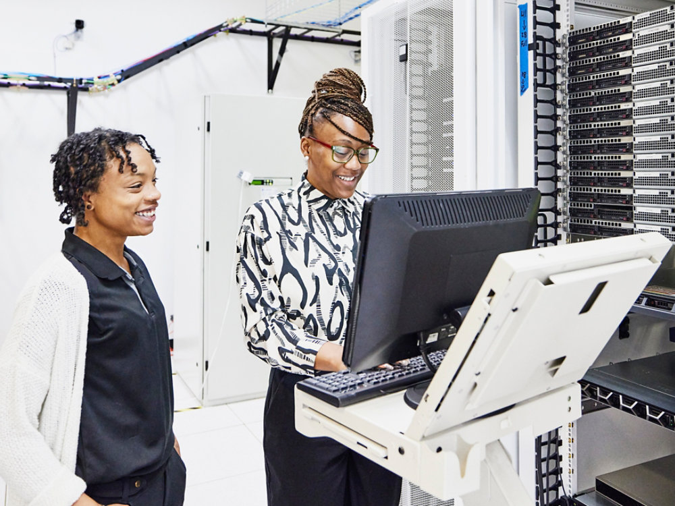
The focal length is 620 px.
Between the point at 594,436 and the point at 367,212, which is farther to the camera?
the point at 594,436

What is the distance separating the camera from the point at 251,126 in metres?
3.66

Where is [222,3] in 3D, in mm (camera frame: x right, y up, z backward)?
(-874, 1899, -4723)

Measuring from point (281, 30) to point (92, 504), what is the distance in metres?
4.26

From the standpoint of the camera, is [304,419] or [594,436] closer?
[304,419]

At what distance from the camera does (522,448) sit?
193 cm

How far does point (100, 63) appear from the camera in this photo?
14.5ft

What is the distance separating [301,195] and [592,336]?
72cm

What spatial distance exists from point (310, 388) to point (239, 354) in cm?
284

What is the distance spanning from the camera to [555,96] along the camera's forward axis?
1844 mm

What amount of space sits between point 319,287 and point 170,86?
12.1 feet

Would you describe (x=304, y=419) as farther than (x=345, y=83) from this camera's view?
No

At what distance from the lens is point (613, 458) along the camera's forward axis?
2074 mm

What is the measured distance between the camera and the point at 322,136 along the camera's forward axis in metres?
1.40

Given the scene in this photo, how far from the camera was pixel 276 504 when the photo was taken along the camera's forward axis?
1412 mm

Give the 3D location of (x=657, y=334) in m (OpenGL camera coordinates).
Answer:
(1.05, -0.27, -2.04)

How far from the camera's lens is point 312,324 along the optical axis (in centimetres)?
135

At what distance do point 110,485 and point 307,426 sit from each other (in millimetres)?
416

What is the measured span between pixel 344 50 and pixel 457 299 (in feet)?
14.7

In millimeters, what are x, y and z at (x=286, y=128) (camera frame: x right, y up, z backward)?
(-306, 748, -3736)

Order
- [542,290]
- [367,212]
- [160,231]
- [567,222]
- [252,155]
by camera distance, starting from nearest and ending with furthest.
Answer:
[542,290] → [367,212] → [567,222] → [252,155] → [160,231]

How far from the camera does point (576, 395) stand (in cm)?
104

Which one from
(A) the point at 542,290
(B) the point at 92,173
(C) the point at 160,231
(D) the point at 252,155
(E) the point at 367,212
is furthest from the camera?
(C) the point at 160,231
